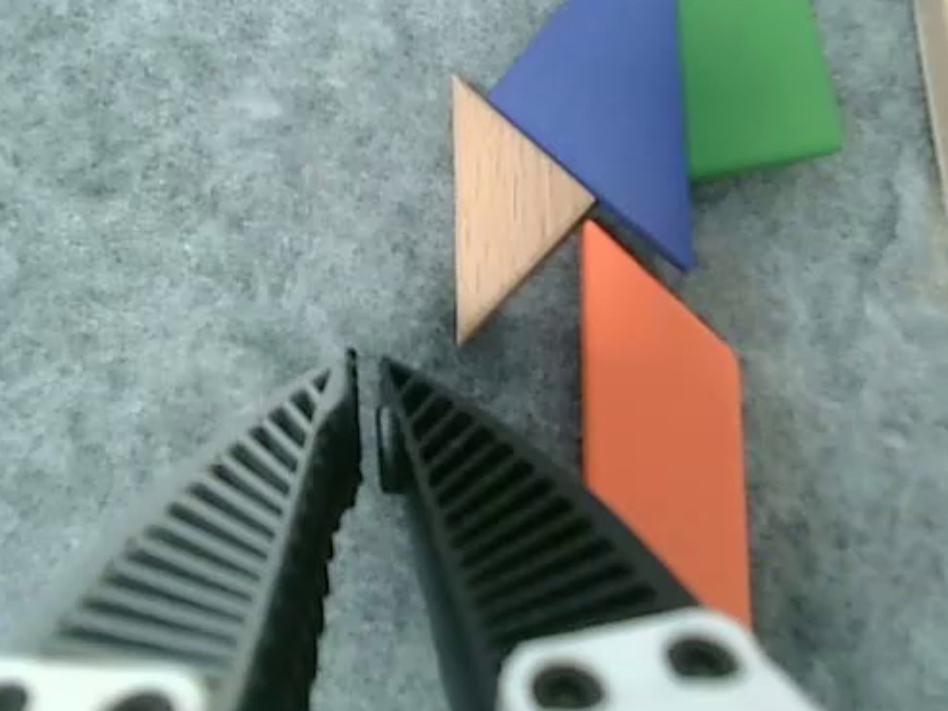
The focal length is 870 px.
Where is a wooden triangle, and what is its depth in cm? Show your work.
Location: (504, 200)
Edge pixels: (454, 210), (590, 207)
Span in the image = √((590 − 454)² + (210 − 207)²) = 136 px
True span ≈ 2.1 cm
Distance = focal length × true span / span in the image = 870 × 2.1 / 136 = 13.4 cm
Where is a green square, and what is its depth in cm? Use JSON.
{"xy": [762, 68], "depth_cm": 14.3}
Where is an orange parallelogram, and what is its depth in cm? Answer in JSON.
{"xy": [662, 414], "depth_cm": 12.8}
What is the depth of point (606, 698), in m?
0.069
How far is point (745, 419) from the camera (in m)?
0.141
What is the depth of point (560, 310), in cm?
14.3
